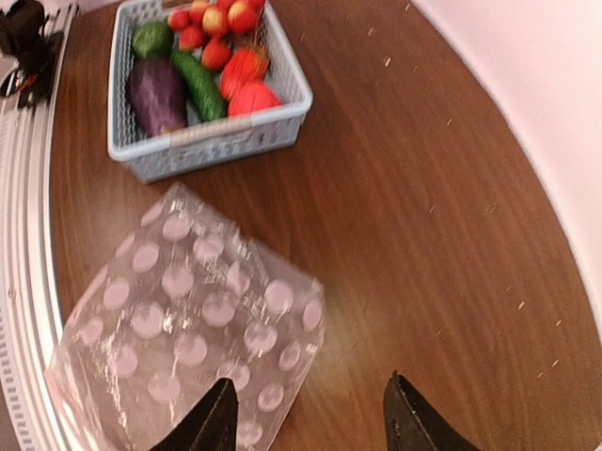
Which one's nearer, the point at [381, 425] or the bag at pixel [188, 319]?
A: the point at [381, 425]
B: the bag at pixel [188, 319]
B: the bag at pixel [188, 319]
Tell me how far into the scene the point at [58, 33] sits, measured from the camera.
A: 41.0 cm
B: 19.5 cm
A: 41.0 cm
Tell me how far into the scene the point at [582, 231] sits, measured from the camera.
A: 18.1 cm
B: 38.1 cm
B: 38.1 cm
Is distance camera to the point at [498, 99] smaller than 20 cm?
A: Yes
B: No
B: No
